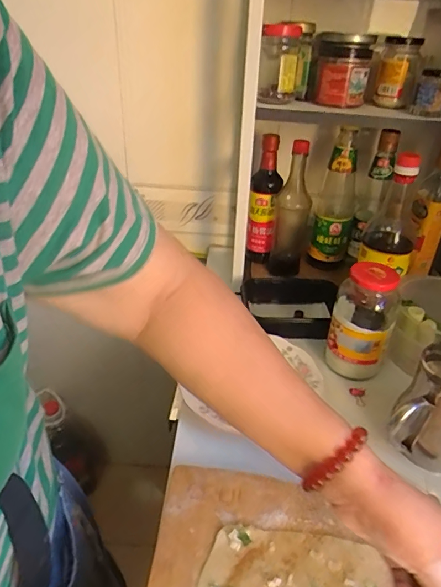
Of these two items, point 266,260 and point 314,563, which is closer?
point 314,563

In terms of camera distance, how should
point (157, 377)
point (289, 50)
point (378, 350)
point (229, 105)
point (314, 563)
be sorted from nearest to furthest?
point (314, 563) → point (378, 350) → point (289, 50) → point (229, 105) → point (157, 377)

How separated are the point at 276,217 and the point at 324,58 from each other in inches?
10.77

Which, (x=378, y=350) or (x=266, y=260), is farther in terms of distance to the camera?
(x=266, y=260)

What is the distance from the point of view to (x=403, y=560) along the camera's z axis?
0.310 m

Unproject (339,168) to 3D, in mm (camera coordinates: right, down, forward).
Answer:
(212, -224, 792)

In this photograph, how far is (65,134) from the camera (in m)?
0.254

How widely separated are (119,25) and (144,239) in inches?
26.01

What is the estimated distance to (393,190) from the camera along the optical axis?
769 millimetres

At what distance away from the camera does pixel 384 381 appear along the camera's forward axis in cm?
72.5

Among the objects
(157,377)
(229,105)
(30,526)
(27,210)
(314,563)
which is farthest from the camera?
(157,377)

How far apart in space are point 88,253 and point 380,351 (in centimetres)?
47.5

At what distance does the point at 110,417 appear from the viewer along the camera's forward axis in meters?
1.292

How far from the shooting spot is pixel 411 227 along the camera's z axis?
758mm

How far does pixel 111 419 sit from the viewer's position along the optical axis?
1.296 m

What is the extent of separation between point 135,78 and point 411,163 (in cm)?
52.9

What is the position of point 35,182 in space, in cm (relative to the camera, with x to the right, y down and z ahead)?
(-10.0, -6.0, 23.8)

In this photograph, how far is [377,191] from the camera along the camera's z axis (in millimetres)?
862

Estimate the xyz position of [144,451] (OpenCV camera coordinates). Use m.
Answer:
(-0.223, 0.464, 1.299)

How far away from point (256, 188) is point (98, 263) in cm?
58.1

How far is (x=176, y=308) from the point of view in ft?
1.127

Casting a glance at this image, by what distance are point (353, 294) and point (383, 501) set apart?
354 mm

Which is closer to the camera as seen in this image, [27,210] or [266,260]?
[27,210]
